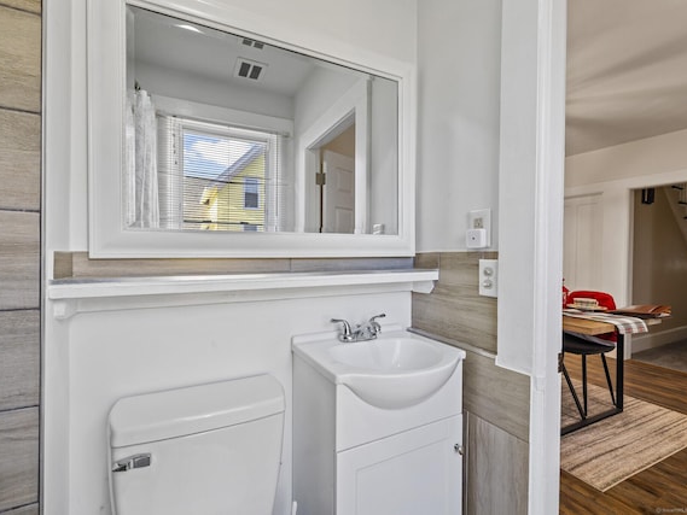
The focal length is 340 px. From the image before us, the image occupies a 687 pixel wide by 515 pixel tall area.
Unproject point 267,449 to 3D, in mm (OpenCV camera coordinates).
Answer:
(-226, 567, 994)

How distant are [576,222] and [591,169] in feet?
2.16

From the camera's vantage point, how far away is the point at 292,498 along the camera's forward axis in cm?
125

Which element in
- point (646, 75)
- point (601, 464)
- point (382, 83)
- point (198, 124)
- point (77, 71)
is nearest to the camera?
point (77, 71)

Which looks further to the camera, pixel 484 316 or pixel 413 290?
pixel 413 290

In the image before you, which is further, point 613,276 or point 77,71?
point 613,276

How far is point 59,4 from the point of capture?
2.80 feet

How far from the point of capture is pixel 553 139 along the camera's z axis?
0.99 meters

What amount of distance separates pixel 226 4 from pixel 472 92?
0.89 meters

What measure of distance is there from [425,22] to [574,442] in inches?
98.5

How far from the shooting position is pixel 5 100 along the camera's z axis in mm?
776

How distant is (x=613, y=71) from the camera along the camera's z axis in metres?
2.40

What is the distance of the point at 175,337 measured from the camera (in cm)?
107

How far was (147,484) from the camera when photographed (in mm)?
848

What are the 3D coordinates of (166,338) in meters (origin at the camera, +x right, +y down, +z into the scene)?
(-0.57, 0.26, 1.06)

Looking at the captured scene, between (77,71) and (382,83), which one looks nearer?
(77,71)

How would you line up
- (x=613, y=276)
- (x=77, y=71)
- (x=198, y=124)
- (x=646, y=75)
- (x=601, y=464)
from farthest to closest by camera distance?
(x=613, y=276), (x=646, y=75), (x=601, y=464), (x=198, y=124), (x=77, y=71)

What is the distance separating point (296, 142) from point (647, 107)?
339 centimetres

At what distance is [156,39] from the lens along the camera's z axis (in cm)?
104

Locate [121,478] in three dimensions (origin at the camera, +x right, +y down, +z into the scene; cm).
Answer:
(-55, 55, 82)

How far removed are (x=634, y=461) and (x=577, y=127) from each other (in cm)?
298

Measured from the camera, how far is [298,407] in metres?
1.21

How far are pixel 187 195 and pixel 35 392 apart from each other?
2.13 feet
